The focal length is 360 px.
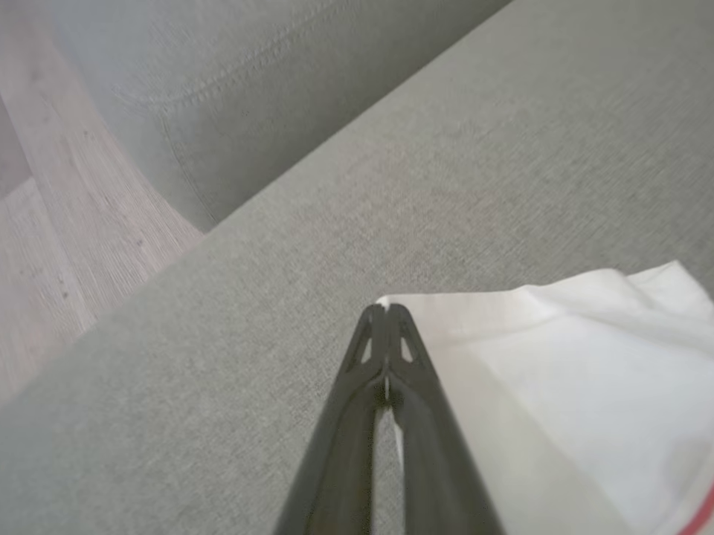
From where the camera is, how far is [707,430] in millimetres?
95

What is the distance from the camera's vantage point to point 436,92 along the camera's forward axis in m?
0.198

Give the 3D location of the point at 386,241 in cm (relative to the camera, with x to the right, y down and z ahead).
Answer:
(1.3, -1.2, 16.0)

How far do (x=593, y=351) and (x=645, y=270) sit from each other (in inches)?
1.62

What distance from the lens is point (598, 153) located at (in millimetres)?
151

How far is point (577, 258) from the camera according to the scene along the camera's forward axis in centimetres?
13.4

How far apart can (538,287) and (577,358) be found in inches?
1.10

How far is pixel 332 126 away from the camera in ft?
1.124

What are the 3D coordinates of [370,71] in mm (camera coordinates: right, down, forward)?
(13, -178, 335)

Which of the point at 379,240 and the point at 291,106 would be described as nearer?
the point at 379,240

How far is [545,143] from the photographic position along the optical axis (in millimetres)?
160

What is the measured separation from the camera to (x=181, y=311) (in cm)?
17.7

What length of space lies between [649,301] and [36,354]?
840 mm

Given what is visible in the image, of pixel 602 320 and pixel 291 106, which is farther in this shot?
pixel 291 106

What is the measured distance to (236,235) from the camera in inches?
7.54

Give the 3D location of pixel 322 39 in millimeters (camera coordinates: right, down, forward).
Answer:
(-28, -189, 307)

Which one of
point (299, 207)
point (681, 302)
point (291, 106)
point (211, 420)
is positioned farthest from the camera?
point (291, 106)

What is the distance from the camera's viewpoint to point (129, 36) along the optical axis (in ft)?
1.029

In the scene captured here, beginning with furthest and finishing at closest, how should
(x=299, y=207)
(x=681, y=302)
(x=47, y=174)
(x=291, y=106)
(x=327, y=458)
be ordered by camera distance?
(x=47, y=174)
(x=291, y=106)
(x=299, y=207)
(x=681, y=302)
(x=327, y=458)

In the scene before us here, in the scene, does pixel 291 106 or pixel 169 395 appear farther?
pixel 291 106

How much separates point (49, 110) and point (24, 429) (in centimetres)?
101.2

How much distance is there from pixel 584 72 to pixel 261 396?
21.3 cm

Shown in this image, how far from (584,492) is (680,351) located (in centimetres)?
5.4
